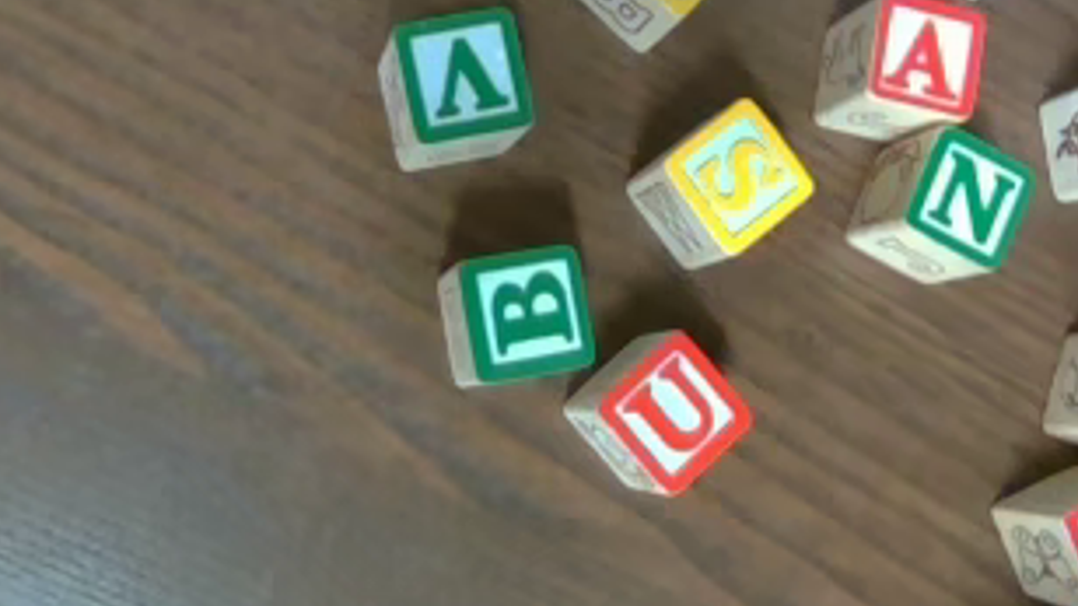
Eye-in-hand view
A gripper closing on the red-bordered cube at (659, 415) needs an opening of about 34mm.
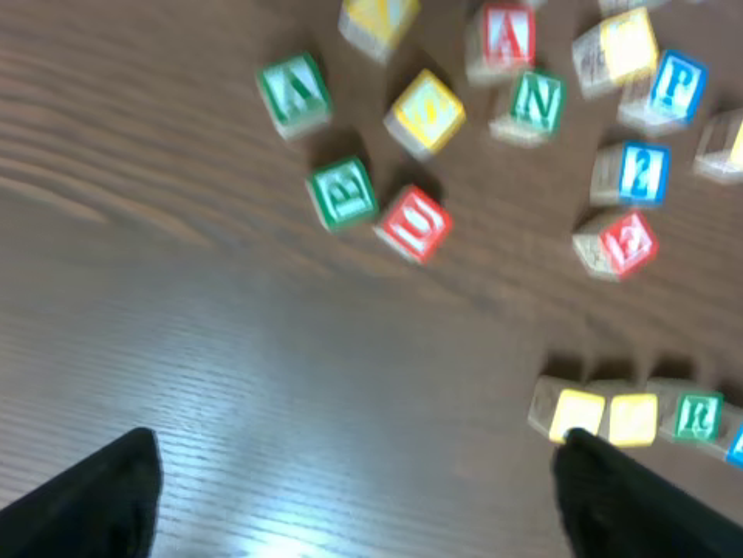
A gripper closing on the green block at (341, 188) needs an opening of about 33mm.
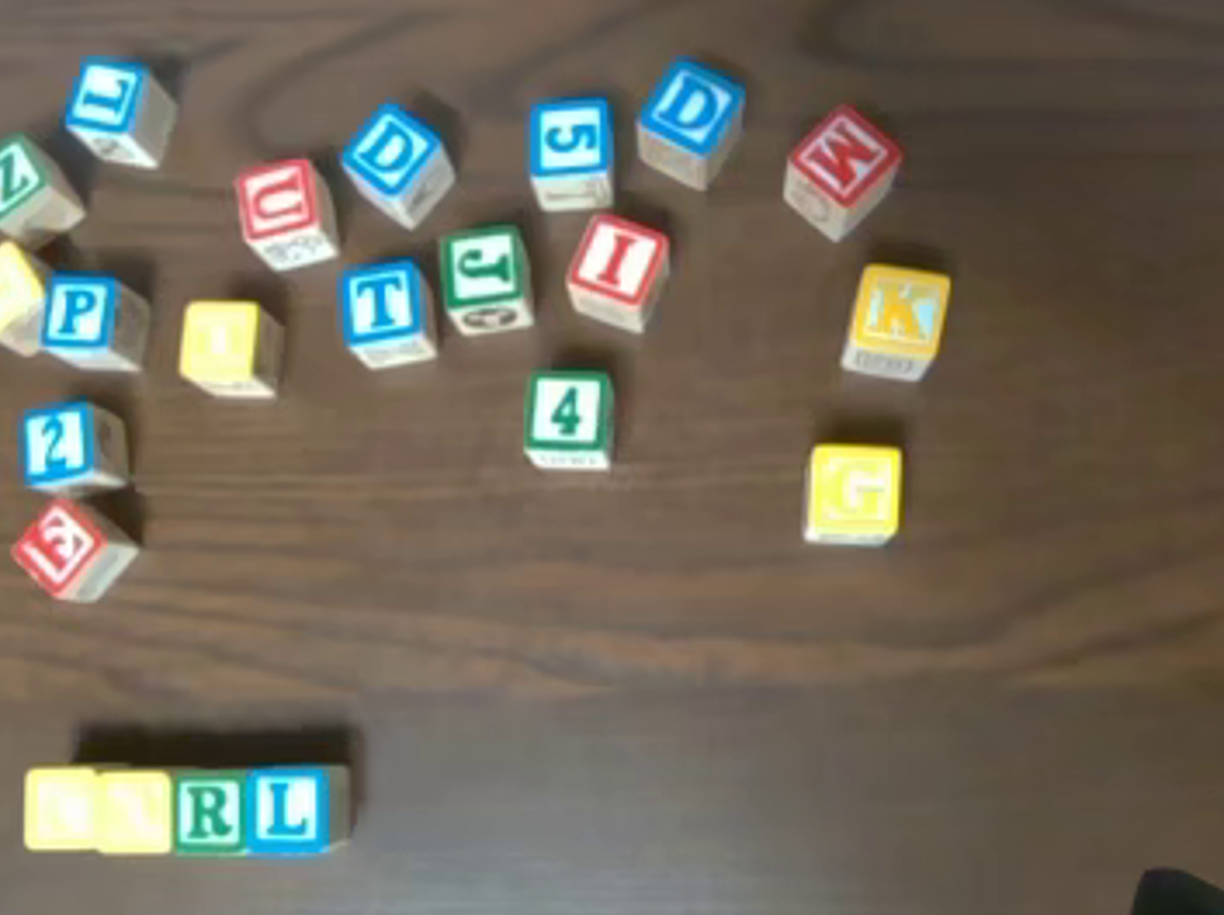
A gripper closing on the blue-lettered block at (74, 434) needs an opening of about 40mm.
